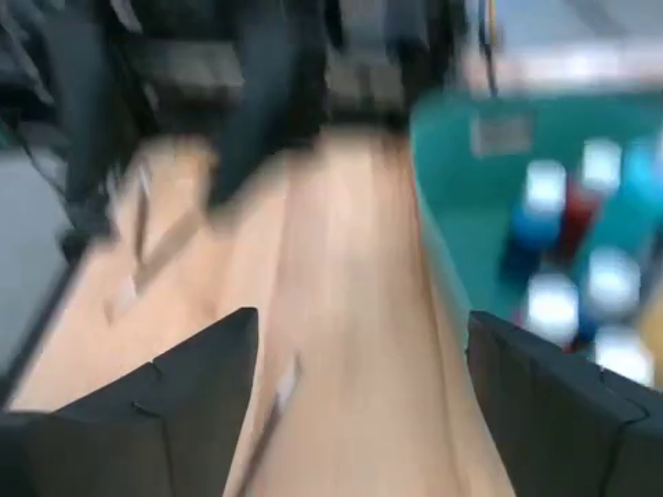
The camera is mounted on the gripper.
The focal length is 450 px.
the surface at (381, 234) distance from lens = 43.7 cm.
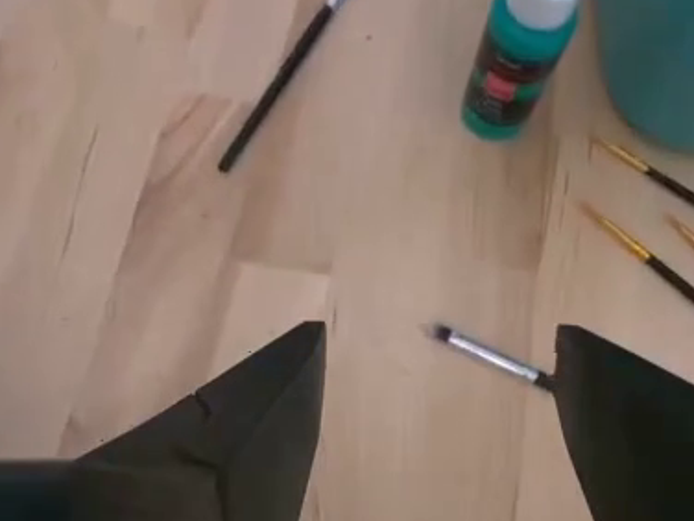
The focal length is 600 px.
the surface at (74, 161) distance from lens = 28.6 cm.
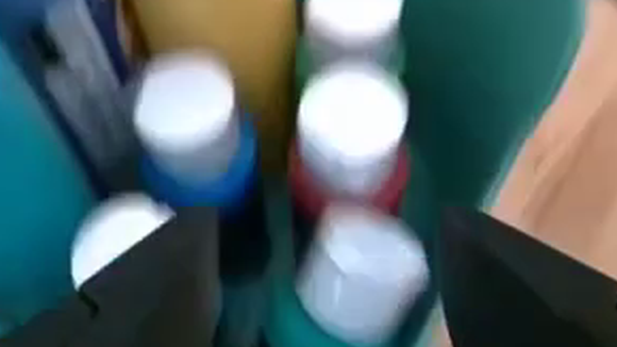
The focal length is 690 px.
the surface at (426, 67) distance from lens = 23.6 cm.
